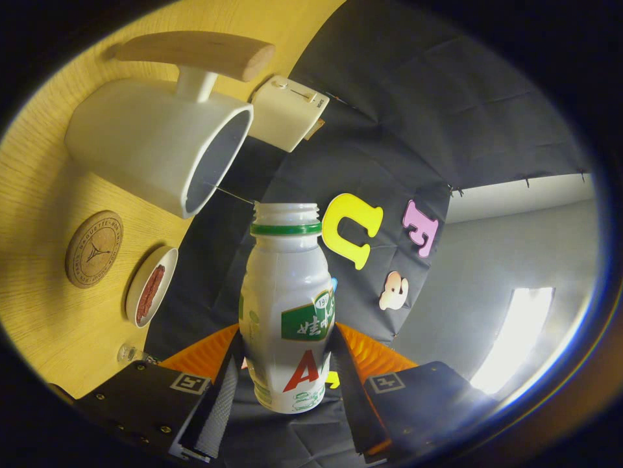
How far does the camera sit from the small dish seen at <151, 286>? 31.8 centimeters
What's the depth of the bottle seen at <286, 311> in this frame? 9.5 centimeters
Please report the distance between the lens and the cup seen at <156, 143>. 7.3 centimeters
Depth of the spot at pixel <159, 314> from the viewer? 65.2 centimeters
